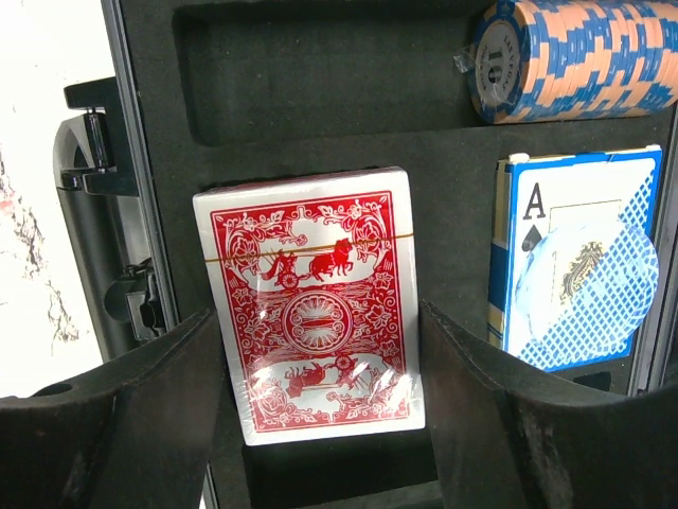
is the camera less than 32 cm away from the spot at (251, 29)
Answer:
Yes
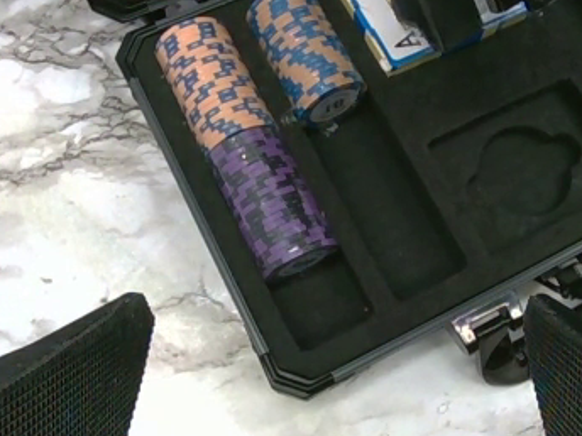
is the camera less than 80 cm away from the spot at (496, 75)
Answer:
Yes
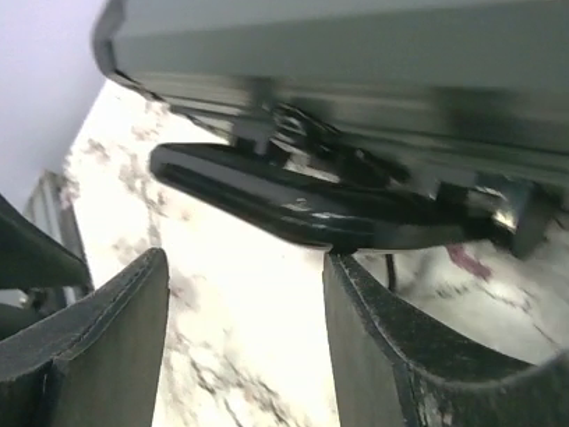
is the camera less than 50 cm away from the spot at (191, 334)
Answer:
Yes
